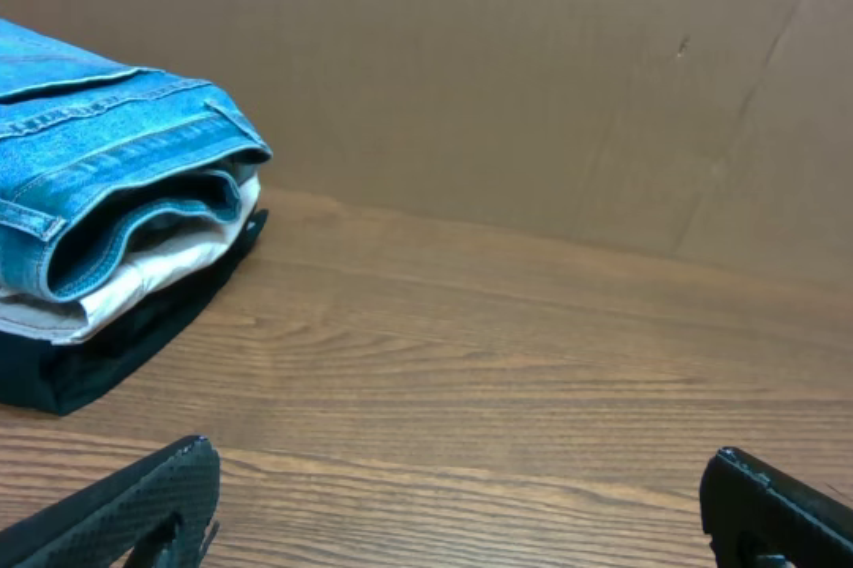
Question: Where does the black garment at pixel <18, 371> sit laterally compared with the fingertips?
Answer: Just about 23.1 centimetres to the left.

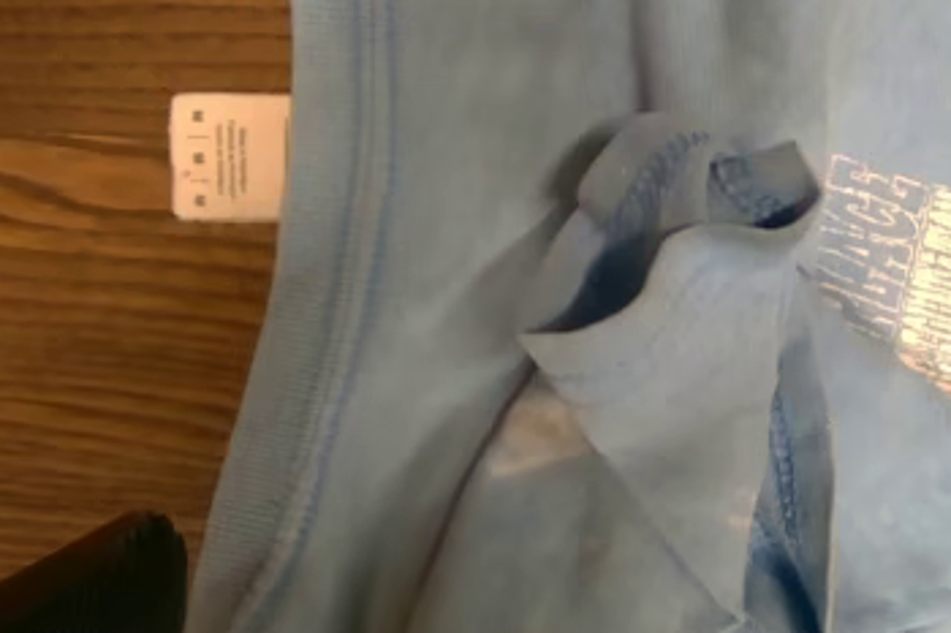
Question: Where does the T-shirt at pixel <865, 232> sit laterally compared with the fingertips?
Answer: Just about 6.3 centimetres to the right.

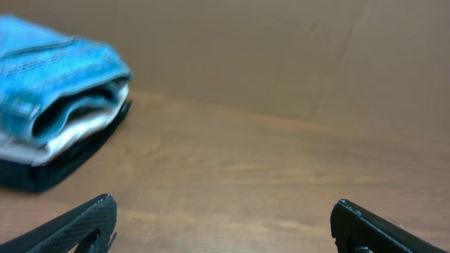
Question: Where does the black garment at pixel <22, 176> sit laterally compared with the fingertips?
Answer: Just about 23.4 centimetres to the left.

